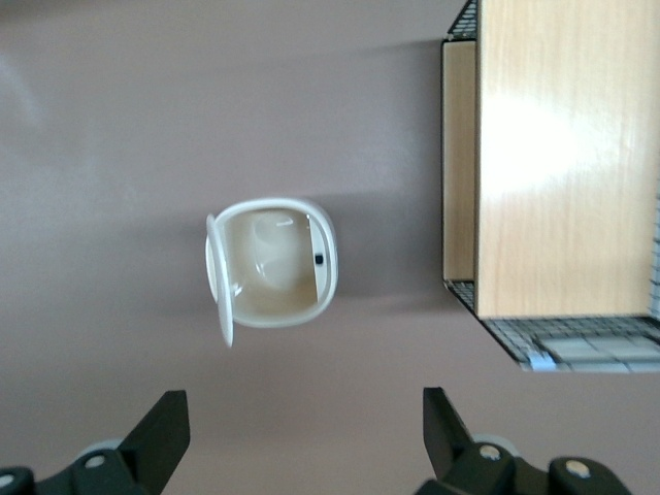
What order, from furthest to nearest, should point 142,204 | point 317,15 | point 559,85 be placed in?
point 142,204 > point 317,15 > point 559,85

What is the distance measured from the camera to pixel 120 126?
20.48 inches

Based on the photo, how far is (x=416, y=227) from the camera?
51.9 centimetres

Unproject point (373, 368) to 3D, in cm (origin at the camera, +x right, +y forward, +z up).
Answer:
(5.5, 55.4, -16.8)

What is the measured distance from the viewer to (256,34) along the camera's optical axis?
493mm

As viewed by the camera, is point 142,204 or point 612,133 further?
point 142,204

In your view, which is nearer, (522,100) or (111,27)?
(522,100)

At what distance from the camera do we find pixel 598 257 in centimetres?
35.7

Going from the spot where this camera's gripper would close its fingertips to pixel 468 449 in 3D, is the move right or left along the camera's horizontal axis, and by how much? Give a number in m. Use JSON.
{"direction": "right", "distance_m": 0.043}

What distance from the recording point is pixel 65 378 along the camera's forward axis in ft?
1.915

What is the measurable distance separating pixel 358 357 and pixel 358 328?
1.66 inches

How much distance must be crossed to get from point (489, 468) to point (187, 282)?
518 millimetres

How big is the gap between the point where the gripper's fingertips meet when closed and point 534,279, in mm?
285

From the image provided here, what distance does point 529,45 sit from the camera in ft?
1.090

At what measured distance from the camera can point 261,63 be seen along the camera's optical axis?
0.498 m

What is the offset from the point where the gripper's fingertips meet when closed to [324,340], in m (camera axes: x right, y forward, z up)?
(-0.004, 0.396, -0.075)

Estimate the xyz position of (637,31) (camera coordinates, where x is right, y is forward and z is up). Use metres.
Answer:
(0.252, 0.328, 0.180)

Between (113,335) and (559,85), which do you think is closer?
(559,85)

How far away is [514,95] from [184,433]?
34.9 cm

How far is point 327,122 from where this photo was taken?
50.4cm

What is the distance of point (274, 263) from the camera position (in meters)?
0.534

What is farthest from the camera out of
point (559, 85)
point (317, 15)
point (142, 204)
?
point (142, 204)

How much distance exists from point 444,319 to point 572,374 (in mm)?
194

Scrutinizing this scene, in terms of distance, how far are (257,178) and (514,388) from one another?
452 millimetres

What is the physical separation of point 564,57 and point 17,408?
32.66 inches

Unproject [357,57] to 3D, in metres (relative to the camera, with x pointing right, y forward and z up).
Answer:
(0.028, 0.490, 0.237)

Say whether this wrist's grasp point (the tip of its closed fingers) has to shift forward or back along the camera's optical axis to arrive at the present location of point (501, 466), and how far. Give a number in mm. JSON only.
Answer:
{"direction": "back", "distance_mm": 66}
